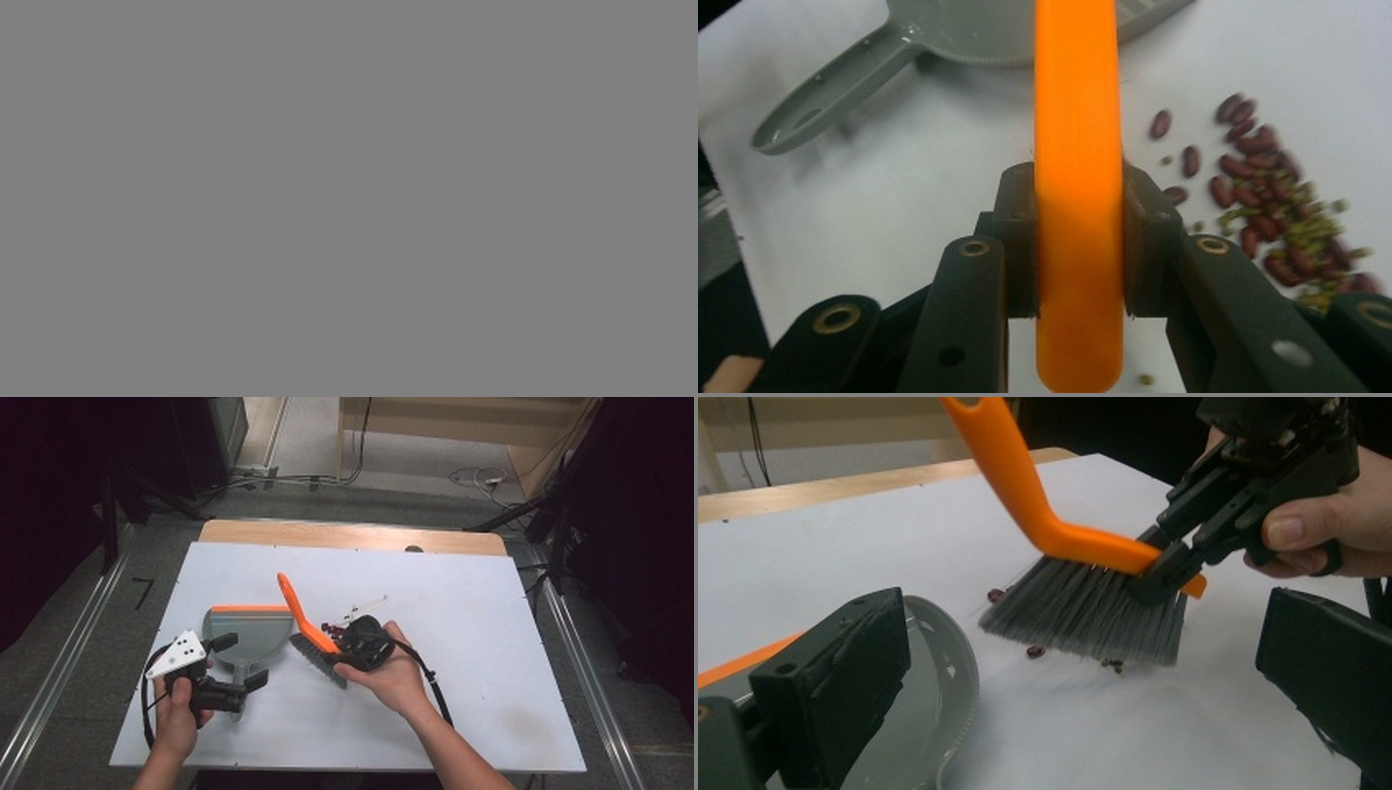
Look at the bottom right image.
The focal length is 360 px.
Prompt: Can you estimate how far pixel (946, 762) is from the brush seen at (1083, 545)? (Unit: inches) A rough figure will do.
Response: 5 in

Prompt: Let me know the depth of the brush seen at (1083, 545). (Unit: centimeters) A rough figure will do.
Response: 19 cm

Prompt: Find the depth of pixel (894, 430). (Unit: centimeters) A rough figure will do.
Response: 148 cm

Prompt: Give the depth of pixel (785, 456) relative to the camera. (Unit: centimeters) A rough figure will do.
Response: 128 cm

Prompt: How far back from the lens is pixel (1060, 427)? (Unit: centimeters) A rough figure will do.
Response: 130 cm

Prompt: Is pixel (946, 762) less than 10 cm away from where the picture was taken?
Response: nope

